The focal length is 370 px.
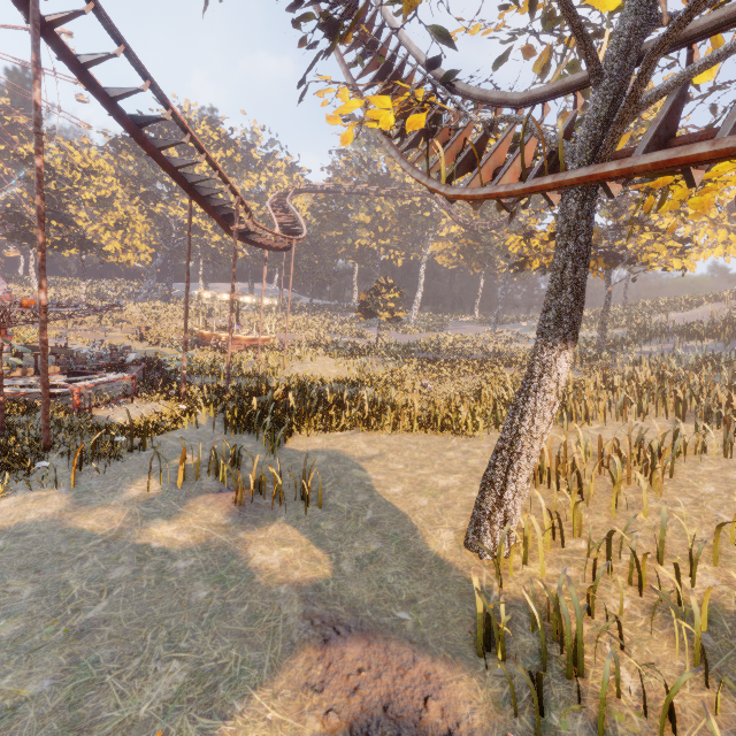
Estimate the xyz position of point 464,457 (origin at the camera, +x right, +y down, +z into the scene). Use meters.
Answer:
(2.95, 2.74, 11.30)

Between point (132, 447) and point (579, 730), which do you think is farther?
point (132, 447)

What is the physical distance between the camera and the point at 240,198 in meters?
16.1

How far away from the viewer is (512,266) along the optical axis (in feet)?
82.6

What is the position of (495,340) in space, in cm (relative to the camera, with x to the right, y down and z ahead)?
(1400, -298, 4053)

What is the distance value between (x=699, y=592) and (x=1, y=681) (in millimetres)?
9364

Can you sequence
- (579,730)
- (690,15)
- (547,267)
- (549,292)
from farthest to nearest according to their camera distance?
(547,267)
(549,292)
(690,15)
(579,730)

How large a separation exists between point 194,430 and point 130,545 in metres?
5.93

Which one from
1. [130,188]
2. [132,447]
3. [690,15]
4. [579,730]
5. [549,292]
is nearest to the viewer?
[579,730]

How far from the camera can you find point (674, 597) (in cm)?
554

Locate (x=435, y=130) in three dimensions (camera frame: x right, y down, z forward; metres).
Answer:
(1.76, -6.22, 9.64)

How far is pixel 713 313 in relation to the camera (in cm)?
3350

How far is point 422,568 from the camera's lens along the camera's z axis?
21.6 ft

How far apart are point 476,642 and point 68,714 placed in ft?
16.0

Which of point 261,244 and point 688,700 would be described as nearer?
point 688,700

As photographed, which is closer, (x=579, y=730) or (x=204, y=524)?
(x=579, y=730)

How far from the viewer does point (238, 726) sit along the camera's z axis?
13.3 ft

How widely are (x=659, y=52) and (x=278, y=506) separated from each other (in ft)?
31.7

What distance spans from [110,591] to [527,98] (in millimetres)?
11251

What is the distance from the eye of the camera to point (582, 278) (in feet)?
18.8

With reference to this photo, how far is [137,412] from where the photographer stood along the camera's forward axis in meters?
16.1

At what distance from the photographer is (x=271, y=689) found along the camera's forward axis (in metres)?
4.47

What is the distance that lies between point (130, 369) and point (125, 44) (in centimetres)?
1781
